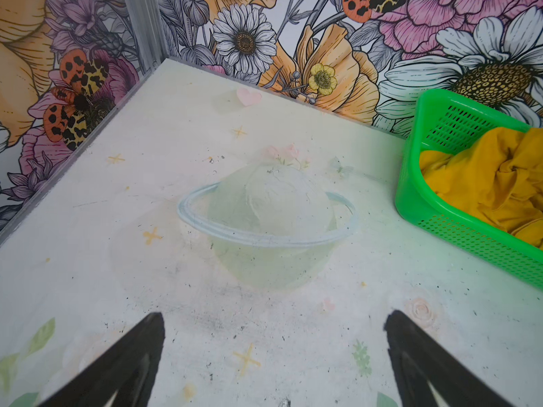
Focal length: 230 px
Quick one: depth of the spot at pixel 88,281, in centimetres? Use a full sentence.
The z-distance from the camera to the spot at pixel 88,281 is 27.5 cm.
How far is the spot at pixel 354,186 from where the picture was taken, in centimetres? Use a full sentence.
The distance between the camera and the spot at pixel 354,186 comes out to 39.8 cm.
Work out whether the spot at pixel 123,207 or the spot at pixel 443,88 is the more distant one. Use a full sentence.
Depth comparison of the spot at pixel 123,207 and the spot at pixel 443,88: the farther is the spot at pixel 443,88.
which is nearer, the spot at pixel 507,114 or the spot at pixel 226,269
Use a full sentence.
Of the spot at pixel 507,114 and the spot at pixel 226,269, the lower depth value goes to the spot at pixel 226,269.
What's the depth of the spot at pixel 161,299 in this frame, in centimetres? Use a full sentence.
The z-distance from the camera to the spot at pixel 161,299 is 27.8 cm.
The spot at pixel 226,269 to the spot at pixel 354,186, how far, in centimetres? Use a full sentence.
distance from the spot at pixel 226,269 to the spot at pixel 354,186 is roughly 25.0 cm
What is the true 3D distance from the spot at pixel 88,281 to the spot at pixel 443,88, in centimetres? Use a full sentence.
The distance of the spot at pixel 88,281 from the spot at pixel 443,88 is about 61.7 cm.
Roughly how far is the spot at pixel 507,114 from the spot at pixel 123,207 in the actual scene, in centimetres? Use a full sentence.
The distance from the spot at pixel 507,114 to the spot at pixel 123,207 is 67.5 cm.
